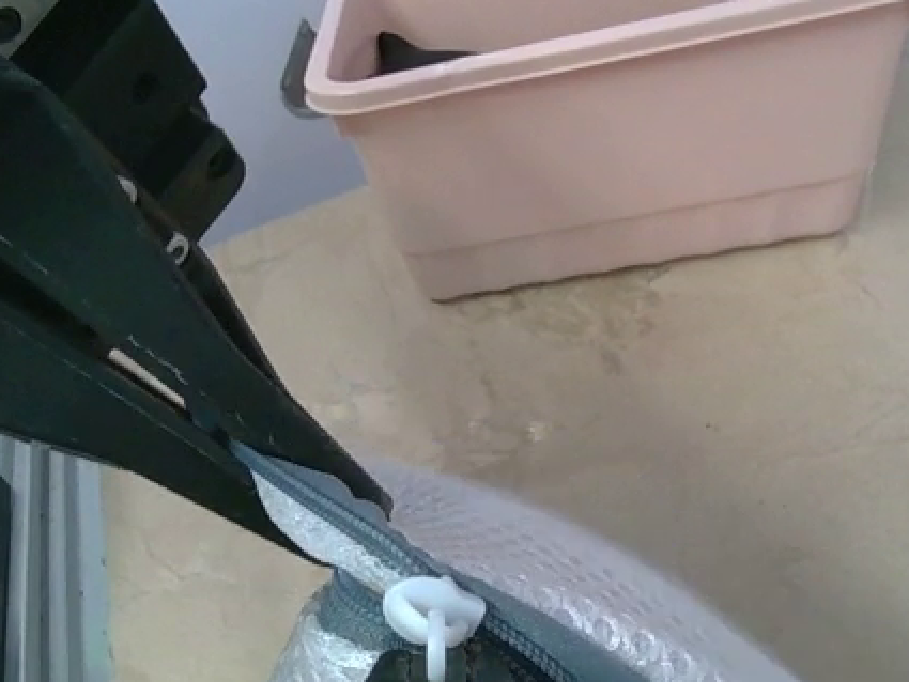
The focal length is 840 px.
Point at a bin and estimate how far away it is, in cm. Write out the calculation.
Pixel: (672, 90)
Opposite edges: (340, 130), (903, 34)
Span in the image = √((903 - 340)² + (130 - 34)²) = 571 px
Physical span ≈ 25.5 cm
Distance = focal length · physical span / span in the image = 840 · 25.5 / 571 = 37.5 cm
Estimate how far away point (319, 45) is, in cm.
42.7
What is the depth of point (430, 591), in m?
0.09
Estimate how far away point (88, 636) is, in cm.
38.5
